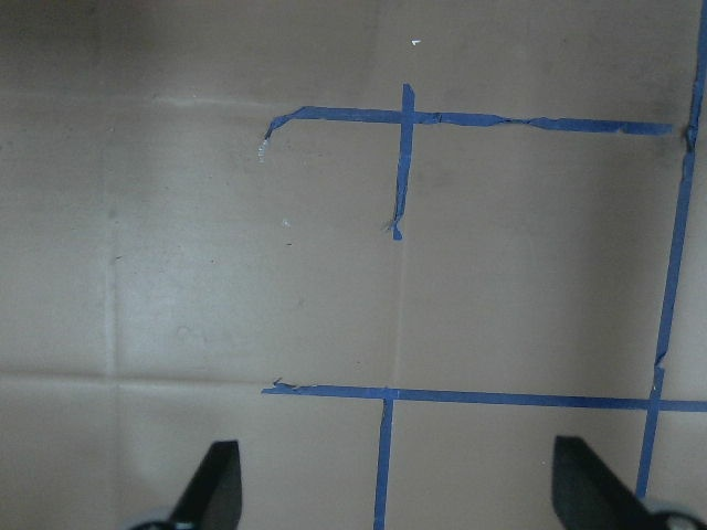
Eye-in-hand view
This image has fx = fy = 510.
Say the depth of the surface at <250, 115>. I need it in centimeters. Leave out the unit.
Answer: 42.2
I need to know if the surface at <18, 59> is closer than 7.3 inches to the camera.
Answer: nope
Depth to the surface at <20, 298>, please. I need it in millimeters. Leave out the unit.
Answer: 445
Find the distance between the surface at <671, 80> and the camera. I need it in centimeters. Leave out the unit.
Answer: 41.7
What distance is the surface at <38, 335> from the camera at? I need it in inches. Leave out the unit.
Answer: 17.7
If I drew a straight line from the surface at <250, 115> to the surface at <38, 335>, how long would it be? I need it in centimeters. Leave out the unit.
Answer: 26.8
